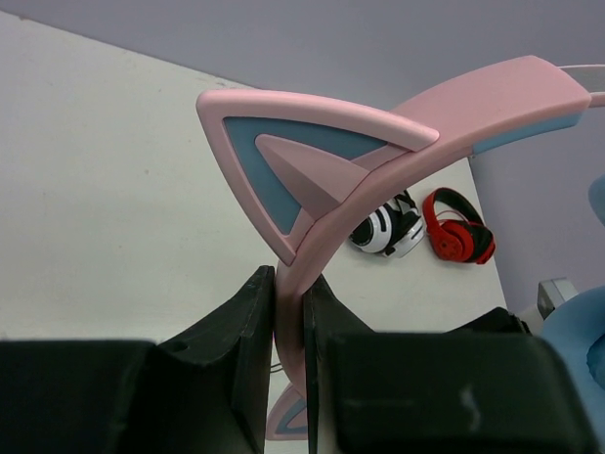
**Question:** Point (279, 22) is it farther from camera than point (541, 82)? Return a boolean.
**Answer:** true

**Question:** Depth estimate for point (475, 249), please.
**Answer:** 77.9 cm

**Question:** What distance separates point (334, 122) from the camera?
**Answer:** 9.0 cm

**Question:** what's the real distance point (23, 148) to point (475, 249)
**Answer:** 80.4 cm

**Question:** how far is it point (239, 105) to point (440, 286)
**Answer:** 78.5 cm

**Question:** Need depth of point (440, 286) from the camera.
**Answer:** 79.5 cm

**Question:** Out of point (23, 148) and point (239, 105), which is closer in?
**Answer:** point (239, 105)

